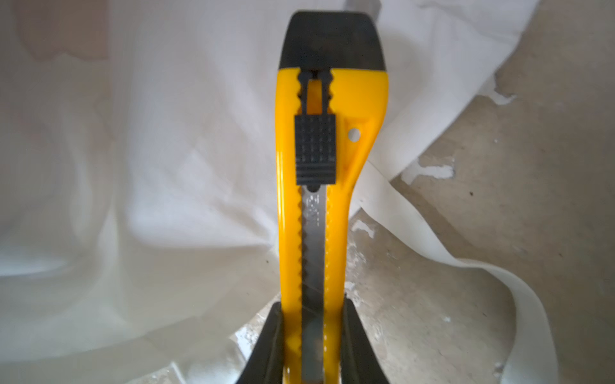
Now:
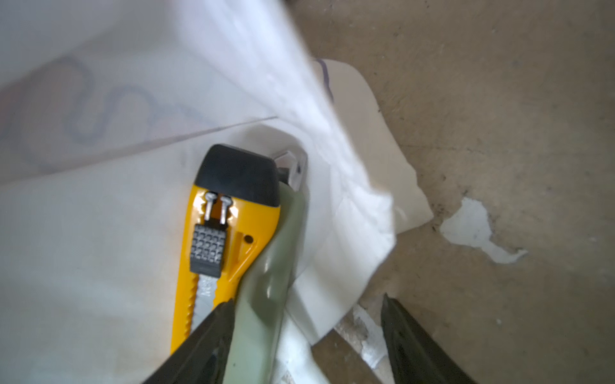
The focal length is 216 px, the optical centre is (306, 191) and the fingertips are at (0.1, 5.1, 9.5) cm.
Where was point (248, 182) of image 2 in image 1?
[346, 44]
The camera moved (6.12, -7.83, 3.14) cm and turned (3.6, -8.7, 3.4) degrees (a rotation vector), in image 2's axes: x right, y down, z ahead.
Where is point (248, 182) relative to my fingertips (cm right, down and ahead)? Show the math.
Match in image 1: (346, 44)
Lens distortion: small, but non-square pixels can throw off triangulation
Depth ≈ 9.6 cm
Right of the camera = (x − centre x) × depth / focal length = (248 − 306) × 9.6 / 216 = -2.6 cm
Down from the camera = (y − centre y) × depth / focal length = (182 − 191) × 9.6 / 216 = -0.4 cm
Offset = (right, down, depth) − fingertips = (-2.6, -0.4, 9.6) − (0.1, 5.1, 9.5) = (-2.7, -5.5, 0.1) cm
If I closed now, would that point be between the fingertips? no
